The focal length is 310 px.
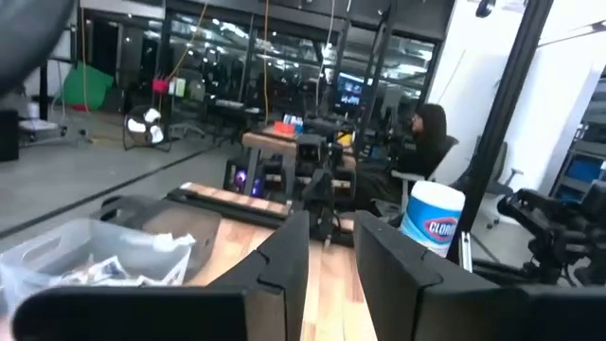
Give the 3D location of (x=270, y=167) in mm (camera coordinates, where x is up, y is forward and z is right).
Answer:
(13, 626, -70)

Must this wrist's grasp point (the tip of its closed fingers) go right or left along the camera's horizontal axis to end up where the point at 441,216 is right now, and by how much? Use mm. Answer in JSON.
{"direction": "right", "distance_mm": 267}

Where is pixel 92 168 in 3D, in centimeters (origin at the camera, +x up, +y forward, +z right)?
(5.6, 316.2, -221.1)

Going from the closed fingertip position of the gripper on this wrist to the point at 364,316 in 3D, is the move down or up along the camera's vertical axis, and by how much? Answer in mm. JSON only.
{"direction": "down", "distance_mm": 230}

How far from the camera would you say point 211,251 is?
0.60 metres

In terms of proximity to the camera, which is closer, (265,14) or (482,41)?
(482,41)

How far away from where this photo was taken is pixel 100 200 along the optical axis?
2.55 m

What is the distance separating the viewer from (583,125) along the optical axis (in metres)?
4.00

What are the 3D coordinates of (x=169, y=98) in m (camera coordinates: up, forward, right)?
(1.118, 4.581, -2.038)

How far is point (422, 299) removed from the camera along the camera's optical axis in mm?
58

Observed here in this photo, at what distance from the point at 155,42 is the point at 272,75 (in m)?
1.96

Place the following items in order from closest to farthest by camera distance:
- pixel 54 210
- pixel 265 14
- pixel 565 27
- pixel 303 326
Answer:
pixel 303 326, pixel 54 210, pixel 565 27, pixel 265 14

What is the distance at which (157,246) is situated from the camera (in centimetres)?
49.1

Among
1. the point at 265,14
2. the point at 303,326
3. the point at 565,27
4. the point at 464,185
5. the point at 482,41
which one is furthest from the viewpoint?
the point at 265,14

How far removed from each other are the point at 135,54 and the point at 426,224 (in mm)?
5639

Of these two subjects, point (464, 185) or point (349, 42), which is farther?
point (349, 42)

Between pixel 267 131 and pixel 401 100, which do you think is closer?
pixel 267 131

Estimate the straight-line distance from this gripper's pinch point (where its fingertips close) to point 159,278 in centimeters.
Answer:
49.0

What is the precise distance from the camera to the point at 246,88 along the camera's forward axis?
4926 mm

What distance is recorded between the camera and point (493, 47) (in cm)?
425.1

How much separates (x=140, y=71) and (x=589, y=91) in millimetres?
6275

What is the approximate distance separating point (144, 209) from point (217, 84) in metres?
4.69

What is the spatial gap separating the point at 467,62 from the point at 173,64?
14.807 ft

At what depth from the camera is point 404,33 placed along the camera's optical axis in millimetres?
4834

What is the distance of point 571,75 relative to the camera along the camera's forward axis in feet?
12.25

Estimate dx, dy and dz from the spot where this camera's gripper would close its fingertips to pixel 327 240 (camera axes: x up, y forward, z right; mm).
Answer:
(-145, 648, 45)

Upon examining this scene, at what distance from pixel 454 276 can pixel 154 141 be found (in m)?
4.74
